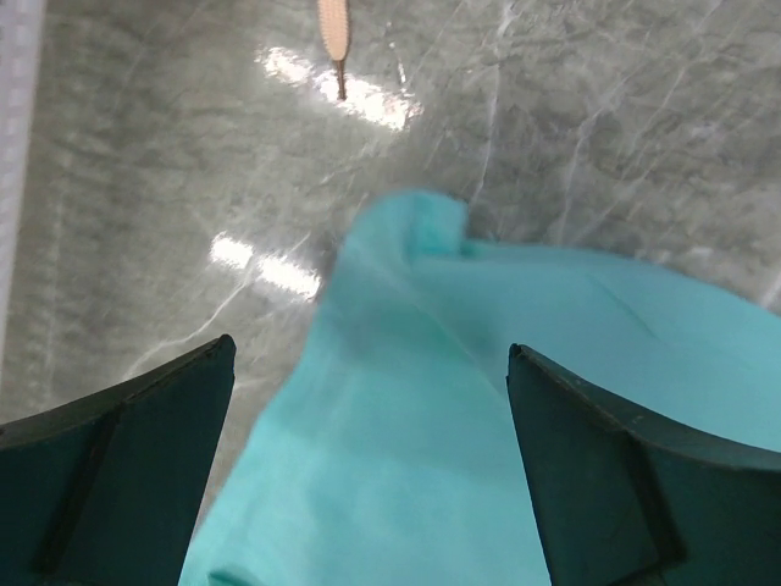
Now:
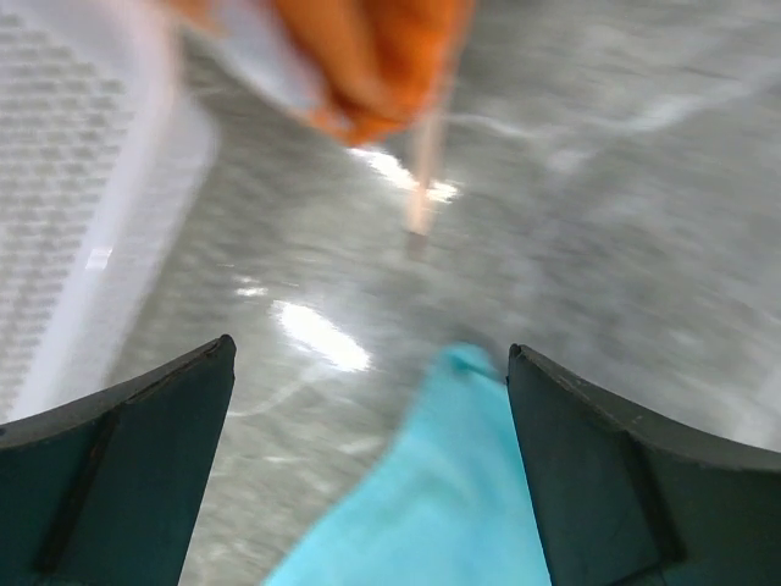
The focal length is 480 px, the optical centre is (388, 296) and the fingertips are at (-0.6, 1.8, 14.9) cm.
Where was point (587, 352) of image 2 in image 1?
[584, 175]
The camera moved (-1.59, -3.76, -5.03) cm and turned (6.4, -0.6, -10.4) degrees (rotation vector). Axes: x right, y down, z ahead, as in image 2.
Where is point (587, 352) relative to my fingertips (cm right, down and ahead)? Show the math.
In image 1: (584, 175)
Lens distortion: small
Without the rotation = (584, 175) rotated by (-6.4, 0.6, 10.4) degrees = (600, 267)
Parallax in y = 267 - 352 = -85 px
Pixels from centre = 267 - 296 = -29 px
Depth = (focal length · move down - pixels from centre · move ahead) / parallax = (480 · (-3.76) - (-29) · (-5.03)) / (-85) = (-1804.8 - 145.87) / (-85) = -1950.67 / (-85) = 22.9 cm
Right of the camera = (x - centre x) · depth / focal length = (587 - 388) · 22.9 / 480 = 9.5 cm
Down from the camera = (y - centre y) · depth / focal length = (352 - 296) · 22.9 / 480 = 2.7 cm
From the fingertips = (right, down, depth) - fingertips = (9.5, 2.7, 22.9) - (-0.6, 1.8, 14.9) = (10.1, 0.9, 8.0) cm
If I closed now, would that point be between the fingertips? no
